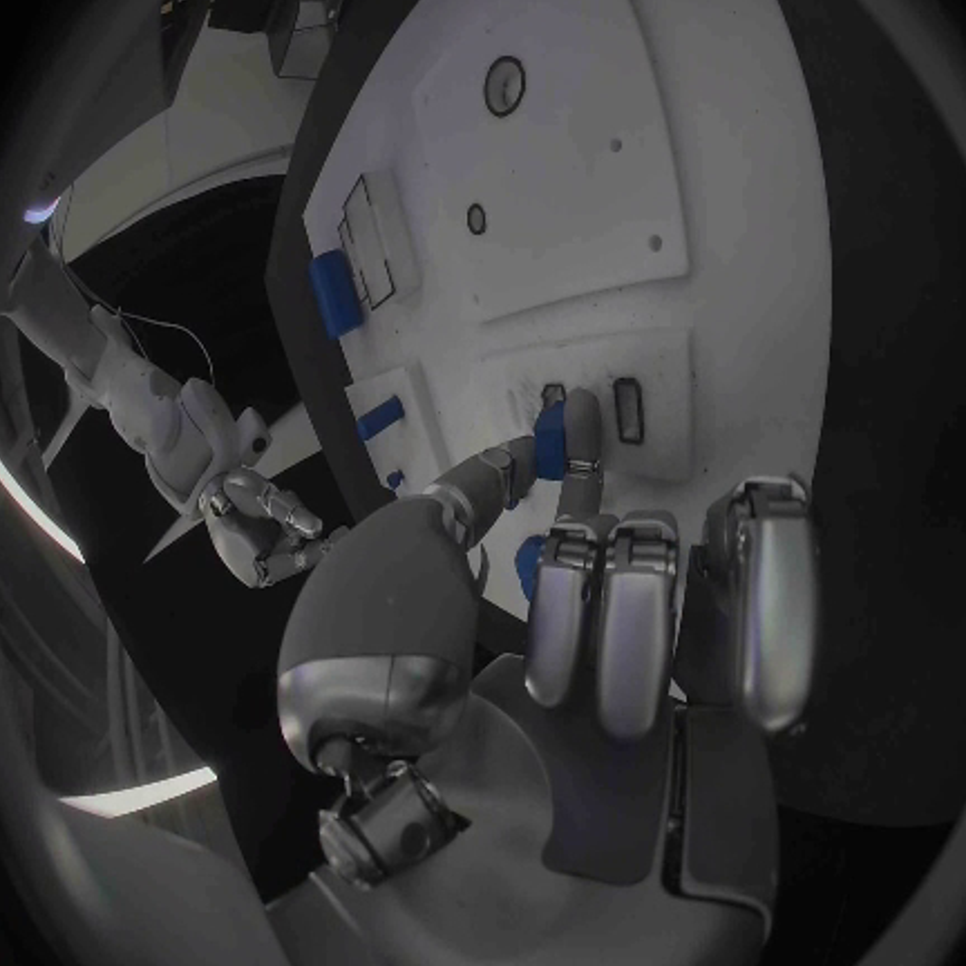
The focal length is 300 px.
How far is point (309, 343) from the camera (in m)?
0.369
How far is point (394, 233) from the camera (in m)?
0.152
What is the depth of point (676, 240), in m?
0.077
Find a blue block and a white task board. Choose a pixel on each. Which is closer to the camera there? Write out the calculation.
Blue block: at (332, 282), depth ≈ 20.0 cm
White task board: at (578, 193), depth ≈ 8.8 cm
Depths: 8.8 < 20.0
Answer: white task board
